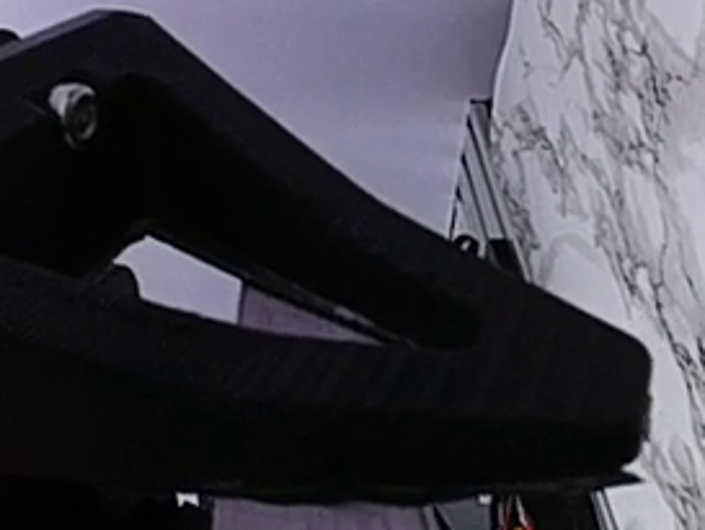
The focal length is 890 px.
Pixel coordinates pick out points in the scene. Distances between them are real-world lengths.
Measure the straight-line distance from the spot at pixel 73,94 to the spot at pixel 450,91.
~509 millimetres.
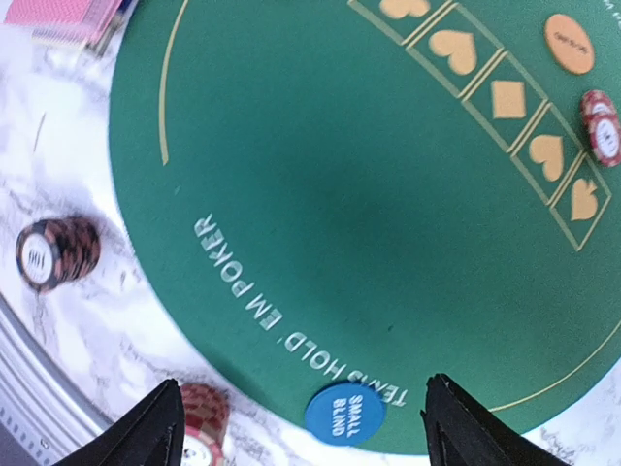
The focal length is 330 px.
Measure the straight-line distance from the spot at pixel 176,375 to the spot at pixel 282,116.
~167 millimetres.
